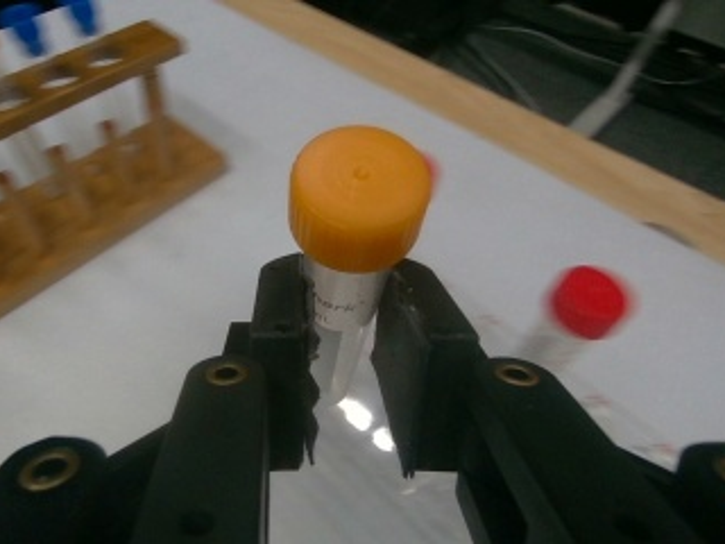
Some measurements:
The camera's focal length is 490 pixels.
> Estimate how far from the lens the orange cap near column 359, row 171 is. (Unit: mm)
58
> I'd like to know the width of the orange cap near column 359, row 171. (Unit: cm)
1.6
